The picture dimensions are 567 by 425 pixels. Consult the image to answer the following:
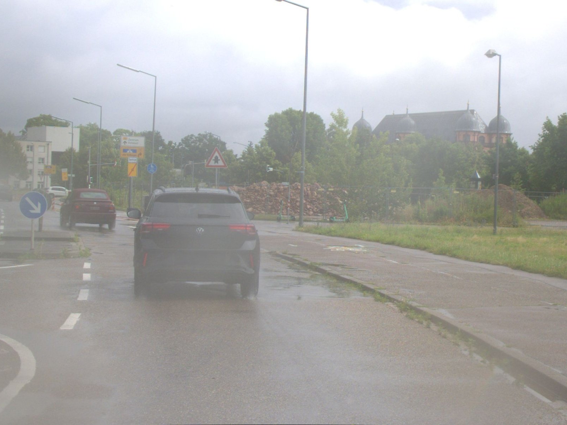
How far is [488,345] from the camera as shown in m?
12.3

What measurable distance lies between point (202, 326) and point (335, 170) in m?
55.3

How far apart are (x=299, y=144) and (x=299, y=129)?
55 cm

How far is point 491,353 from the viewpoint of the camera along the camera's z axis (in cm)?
1183

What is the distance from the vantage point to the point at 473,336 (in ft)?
42.3

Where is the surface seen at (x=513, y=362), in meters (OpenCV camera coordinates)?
(2.08, 1.35, 11.06)

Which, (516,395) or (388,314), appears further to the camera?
(388,314)

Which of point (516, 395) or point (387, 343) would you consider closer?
point (516, 395)

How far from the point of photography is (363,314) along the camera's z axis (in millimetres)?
15992

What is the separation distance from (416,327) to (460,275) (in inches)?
322

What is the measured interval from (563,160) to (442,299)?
37934 millimetres

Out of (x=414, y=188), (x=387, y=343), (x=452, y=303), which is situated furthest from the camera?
(x=414, y=188)

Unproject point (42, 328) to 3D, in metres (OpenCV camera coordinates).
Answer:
(-2.69, 1.29, 13.52)

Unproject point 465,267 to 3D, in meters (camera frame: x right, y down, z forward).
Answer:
(3.68, 1.11, 24.58)

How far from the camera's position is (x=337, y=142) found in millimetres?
68743

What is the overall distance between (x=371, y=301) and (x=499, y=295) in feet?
7.39

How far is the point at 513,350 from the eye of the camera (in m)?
11.5

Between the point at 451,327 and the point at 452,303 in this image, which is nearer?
the point at 451,327

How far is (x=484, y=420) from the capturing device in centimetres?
838

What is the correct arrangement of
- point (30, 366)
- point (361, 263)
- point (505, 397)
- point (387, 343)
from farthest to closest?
point (361, 263), point (387, 343), point (30, 366), point (505, 397)

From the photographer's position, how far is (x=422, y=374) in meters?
10.6

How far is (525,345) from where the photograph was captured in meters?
12.1

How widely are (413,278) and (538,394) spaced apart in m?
11.9
